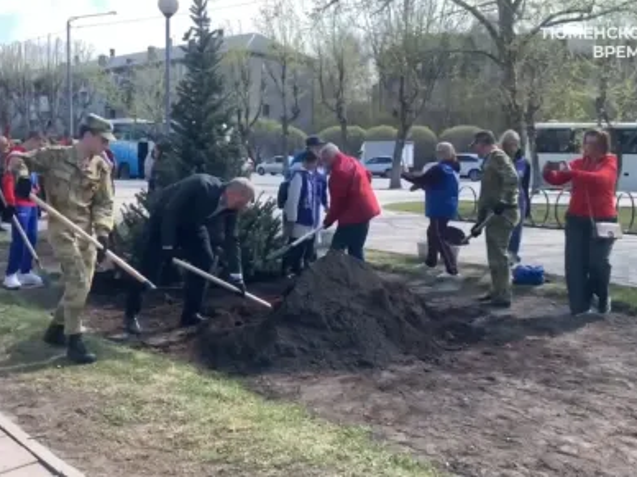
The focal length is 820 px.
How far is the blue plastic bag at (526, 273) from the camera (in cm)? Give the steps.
Edge pixels: (512, 274), (545, 275)
True size: about 40.8 cm
Size in pixels = sqrt((545 - 512)^2 + (275 - 274)^2) = 33 px
Distance from the camera = focal length * true size / size in pixels = 820 * 40.8 / 33 = 1013.8 cm
